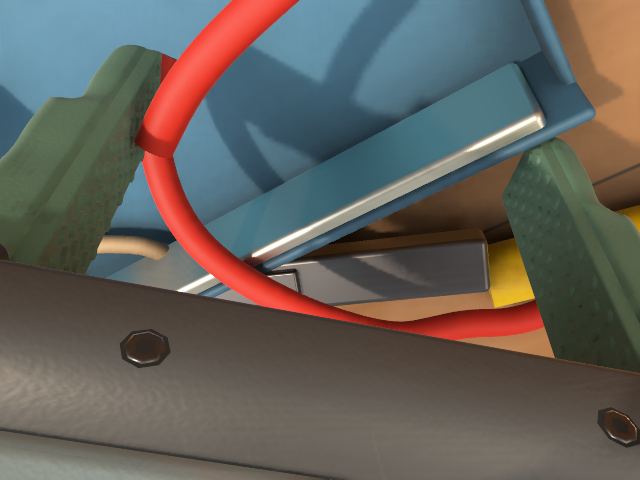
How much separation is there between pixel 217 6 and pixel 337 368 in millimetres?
124

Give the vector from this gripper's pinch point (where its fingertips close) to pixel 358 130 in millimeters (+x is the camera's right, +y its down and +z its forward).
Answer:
(5, -5, 30)

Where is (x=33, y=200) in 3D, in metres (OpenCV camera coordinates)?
(-0.043, -0.006, 0.091)

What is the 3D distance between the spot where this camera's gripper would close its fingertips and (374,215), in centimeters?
2.3

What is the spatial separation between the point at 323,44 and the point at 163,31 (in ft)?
0.141

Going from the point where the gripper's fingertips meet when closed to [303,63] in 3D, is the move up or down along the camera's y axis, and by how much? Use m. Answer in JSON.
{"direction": "up", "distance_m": 0.021}

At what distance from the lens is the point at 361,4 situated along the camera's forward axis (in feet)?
0.516

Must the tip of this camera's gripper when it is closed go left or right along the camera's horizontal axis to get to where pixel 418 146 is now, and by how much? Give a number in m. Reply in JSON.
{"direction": "right", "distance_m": 0.019}

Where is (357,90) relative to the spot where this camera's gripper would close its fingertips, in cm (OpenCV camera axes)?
(0.5, -1.5, 2.2)

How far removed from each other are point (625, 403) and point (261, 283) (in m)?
0.107

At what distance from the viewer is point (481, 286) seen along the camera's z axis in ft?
0.625

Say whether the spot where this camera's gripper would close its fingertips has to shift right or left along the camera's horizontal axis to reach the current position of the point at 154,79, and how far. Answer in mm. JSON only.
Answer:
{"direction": "left", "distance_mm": 43}

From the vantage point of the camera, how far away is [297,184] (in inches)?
7.12

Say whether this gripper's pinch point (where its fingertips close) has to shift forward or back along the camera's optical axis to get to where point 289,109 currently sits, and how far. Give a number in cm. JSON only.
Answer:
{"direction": "forward", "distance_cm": 2.7}

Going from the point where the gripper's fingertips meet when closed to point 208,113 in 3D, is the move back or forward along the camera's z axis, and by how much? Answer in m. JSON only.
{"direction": "forward", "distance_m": 0.028}

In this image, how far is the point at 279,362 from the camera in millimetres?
62

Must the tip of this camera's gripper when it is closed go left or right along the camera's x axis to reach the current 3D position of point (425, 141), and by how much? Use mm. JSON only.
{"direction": "right", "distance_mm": 21}

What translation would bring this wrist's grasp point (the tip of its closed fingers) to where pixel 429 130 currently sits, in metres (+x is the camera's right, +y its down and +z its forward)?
(0.023, -0.001, 0.009)

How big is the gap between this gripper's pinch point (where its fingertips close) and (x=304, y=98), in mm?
29

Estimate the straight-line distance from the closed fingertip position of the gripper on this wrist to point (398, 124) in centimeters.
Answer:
2.7
